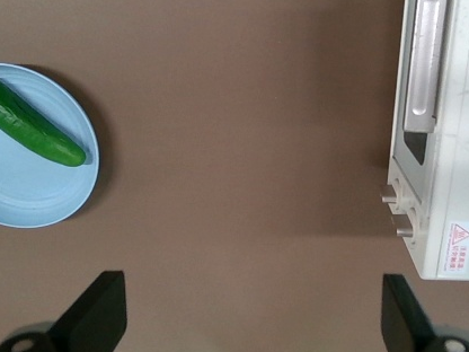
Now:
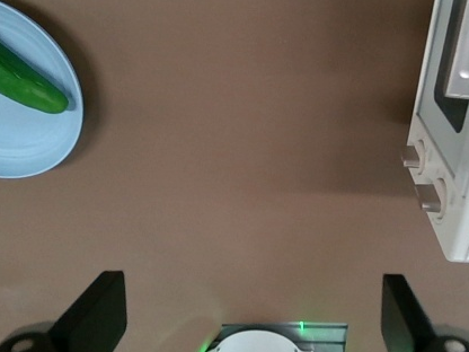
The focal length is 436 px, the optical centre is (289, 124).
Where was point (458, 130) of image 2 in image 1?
[421, 162]
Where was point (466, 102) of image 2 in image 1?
[424, 137]
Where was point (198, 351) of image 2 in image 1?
out of view
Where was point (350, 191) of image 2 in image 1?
[340, 233]
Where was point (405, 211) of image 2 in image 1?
[392, 251]
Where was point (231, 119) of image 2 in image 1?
[230, 168]
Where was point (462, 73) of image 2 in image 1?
[415, 111]
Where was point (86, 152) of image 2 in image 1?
[99, 203]
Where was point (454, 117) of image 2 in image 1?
[419, 154]
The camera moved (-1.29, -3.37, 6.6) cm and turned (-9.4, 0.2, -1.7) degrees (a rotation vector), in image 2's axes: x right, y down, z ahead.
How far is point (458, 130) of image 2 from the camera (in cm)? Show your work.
Match in image 1: (421, 162)
Lens distortion: small
Without the rotation = (421, 162) rotated by (9.4, -0.2, 1.7) degrees = (419, 94)
Shift in x = 419 − 458 = -39 px
Pixels from centre = 419 − 289 = 130 px
Depth = (focal length × move right − pixels from centre × move ahead) / shift = (436 × (-1.29) − 130 × 6.6) / (-39) = (-562.44 − 858) / (-39) = -1420.44 / (-39) = 36.4 cm
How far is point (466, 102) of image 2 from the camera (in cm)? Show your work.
Match in image 1: (424, 137)
Lens distortion: small
Without the rotation = (424, 137) rotated by (9.4, -0.2, 1.7) degrees = (424, 69)
Shift in x = 424 − 466 = -42 px
Pixels from centre = 424 − 289 = 135 px
Depth = (focal length × move right − pixels from centre × move ahead) / shift = (436 × (-1.29) − 135 × 6.6) / (-42) = (-562.44 − 891) / (-42) = -1453.44 / (-42) = 34.6 cm
